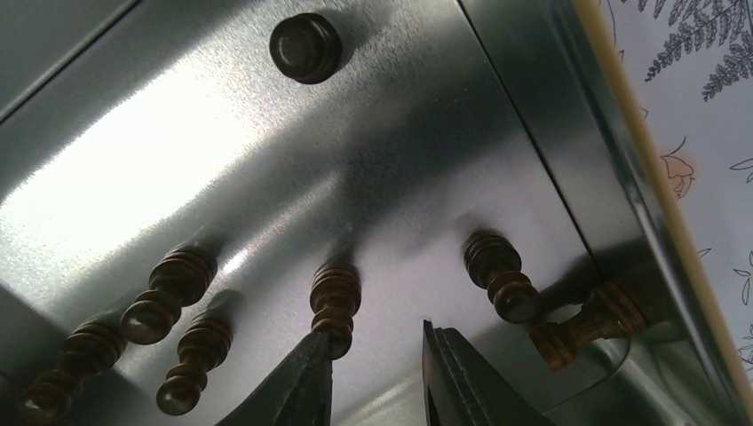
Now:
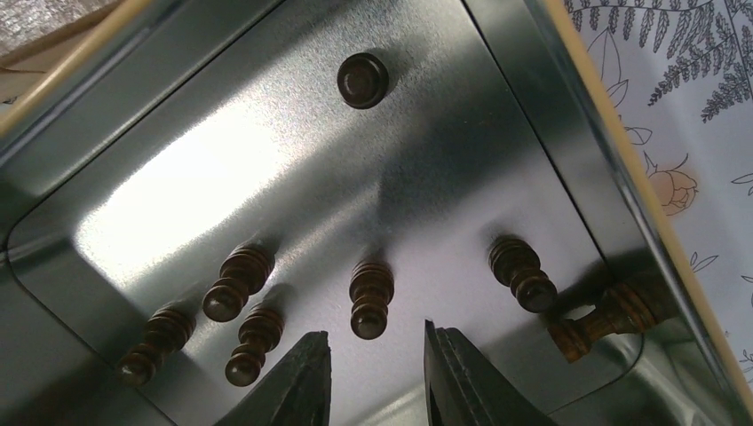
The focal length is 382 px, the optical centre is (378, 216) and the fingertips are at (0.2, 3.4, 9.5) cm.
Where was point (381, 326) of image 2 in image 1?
[346, 347]
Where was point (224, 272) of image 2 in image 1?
[153, 282]
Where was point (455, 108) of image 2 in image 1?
[423, 83]
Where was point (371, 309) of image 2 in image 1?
[334, 325]
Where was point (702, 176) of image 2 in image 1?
[700, 161]
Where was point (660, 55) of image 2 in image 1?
[661, 21]
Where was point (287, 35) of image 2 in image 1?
out of view
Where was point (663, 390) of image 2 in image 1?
[647, 392]
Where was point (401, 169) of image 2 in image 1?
[361, 157]
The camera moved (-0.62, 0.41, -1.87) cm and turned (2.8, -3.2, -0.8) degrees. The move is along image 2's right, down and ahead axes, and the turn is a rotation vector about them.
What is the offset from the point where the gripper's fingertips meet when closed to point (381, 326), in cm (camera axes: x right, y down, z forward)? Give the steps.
Match in image 1: (346, 347)
Lens distortion: small
Without the rotation = (346, 347) rotated by (-2.8, 3.2, 0.8) degrees = (365, 367)
Shift in y = 367 − 326 = 41 px
Pixels from centre = 367 − 216 = 151 px
Depth = (focal length × move down − pixels from centre × move ahead) / shift = (382 × 0.41 − 151 × (-1.87)) / 41 = (156.62 − (-282.37)) / 41 = 438.99 / 41 = 10.7 cm
Right of the camera = (x − centre x) × depth / focal length = (381 − 378) × 10.7 / 382 = 0.1 cm
Down from the camera = (y − centre y) × depth / focal length = (326 − 216) × 10.7 / 382 = 3.1 cm
From the fingertips = (right, down, depth) − fingertips = (0.1, 3.1, 10.7) − (0.2, 3.4, 9.5) = (-0.1, -0.3, 1.2) cm
Is that point where the fingertips would close? maybe
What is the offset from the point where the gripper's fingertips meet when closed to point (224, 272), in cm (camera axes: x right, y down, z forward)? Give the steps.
Match in image 1: (153, 282)
Lens distortion: small
Without the rotation = (153, 282) rotated by (-2.8, 3.2, 0.8) degrees = (178, 296)
Shift in x = 178 − 224 = -46 px
Pixels from centre = 178 − 378 = -200 px
Depth = (focal length × move right − pixels from centre × move ahead) / shift = (382 × (-0.62) − (-200) × (-1.87)) / (-46) = (-236.84 − 374) / (-46) = -610.84 / (-46) = 13.3 cm
Right of the camera = (x − centre x) × depth / focal length = (224 − 378) × 13.3 / 382 = -5.4 cm
Down from the camera = (y − centre y) × depth / focal length = (272 − 216) × 13.3 / 382 = 1.9 cm
From the fingertips = (right, down, depth) − fingertips = (-5.4, 1.9, 13.3) − (0.2, 3.4, 9.5) = (-5.6, -1.5, 3.8) cm
Is that point where the fingertips would close? no
